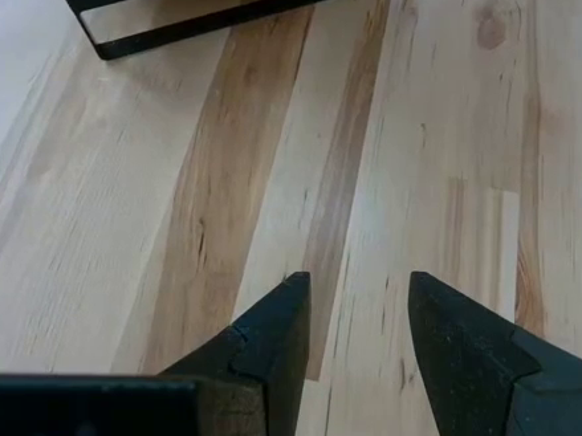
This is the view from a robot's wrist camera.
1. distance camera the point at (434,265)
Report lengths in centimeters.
about 20.5 cm
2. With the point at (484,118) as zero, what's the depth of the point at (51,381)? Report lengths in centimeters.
about -19.8 cm
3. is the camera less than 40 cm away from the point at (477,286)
yes
